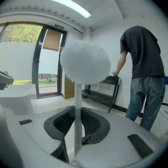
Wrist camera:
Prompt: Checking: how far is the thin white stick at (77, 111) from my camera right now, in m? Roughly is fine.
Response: 0.10 metres

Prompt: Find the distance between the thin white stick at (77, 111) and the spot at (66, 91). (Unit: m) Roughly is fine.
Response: 1.62 metres

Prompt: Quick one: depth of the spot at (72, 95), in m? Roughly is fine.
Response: 1.81 metres

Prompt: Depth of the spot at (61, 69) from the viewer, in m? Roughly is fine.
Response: 1.68 metres

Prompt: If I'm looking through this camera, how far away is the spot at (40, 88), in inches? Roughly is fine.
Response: 53 inches

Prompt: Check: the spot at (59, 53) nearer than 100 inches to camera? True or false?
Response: True

